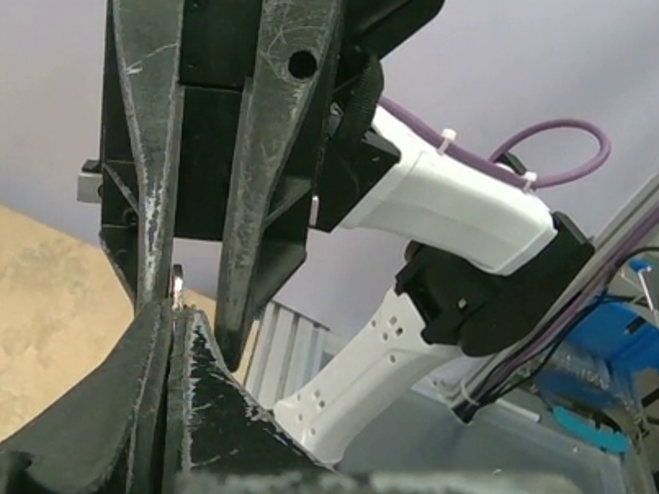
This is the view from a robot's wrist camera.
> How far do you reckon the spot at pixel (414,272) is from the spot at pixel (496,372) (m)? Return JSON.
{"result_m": 0.464}
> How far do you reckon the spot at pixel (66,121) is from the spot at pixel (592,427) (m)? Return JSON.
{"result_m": 0.870}
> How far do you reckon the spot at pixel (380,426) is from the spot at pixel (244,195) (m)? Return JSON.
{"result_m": 0.806}
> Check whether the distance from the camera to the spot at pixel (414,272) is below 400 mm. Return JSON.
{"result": false}
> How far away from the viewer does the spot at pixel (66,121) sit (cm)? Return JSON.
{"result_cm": 84.6}
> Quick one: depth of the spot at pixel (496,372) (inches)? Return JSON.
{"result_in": 38.8}
